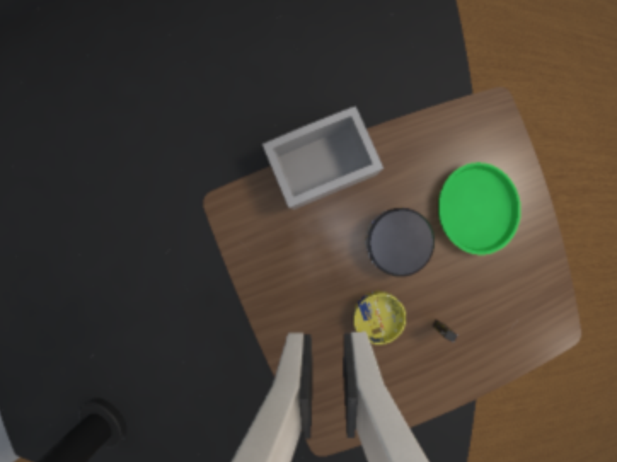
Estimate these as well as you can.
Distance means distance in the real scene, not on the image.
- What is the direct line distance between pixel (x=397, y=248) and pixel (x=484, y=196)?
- Approx. 148 mm
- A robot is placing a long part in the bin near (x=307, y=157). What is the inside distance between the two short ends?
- Approx. 97 mm
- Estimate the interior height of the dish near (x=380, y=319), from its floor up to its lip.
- Approx. 21 mm
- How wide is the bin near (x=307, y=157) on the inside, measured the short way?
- Approx. 61 mm
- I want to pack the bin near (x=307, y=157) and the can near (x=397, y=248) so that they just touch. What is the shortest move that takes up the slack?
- Approx. 46 mm
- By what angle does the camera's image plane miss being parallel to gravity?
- Approx. 87°
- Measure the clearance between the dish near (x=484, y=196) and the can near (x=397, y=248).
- Approx. 18 mm
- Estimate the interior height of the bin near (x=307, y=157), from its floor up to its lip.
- Approx. 54 mm
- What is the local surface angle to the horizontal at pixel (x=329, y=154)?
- Approx. 0°
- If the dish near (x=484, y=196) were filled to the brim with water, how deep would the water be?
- Approx. 15 mm
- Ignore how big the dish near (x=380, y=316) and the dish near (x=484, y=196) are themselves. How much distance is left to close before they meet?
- Approx. 103 mm
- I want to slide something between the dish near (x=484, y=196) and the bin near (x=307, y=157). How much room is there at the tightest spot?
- Approx. 85 mm
